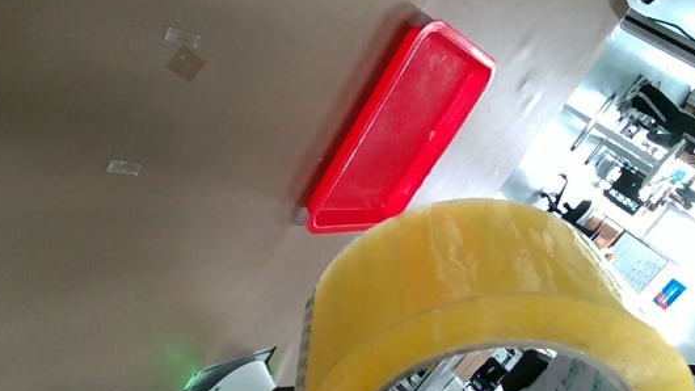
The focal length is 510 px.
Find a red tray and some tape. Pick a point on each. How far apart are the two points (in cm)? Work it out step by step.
Red tray: at (434, 79), depth: about 76.9 cm
Tape: at (460, 276), depth: about 11.9 cm
Gap across the image: about 24.6 cm
Depth gap = 76.9 - 11.9 = 65.0 cm
Distance = sqrt(gap across the image^2 + depth gap^2) = sqrt(24.6^2 + 65.0^2) = 69.5 cm
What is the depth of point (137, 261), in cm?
55.8
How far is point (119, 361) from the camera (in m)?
0.66
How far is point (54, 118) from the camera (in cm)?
38.9
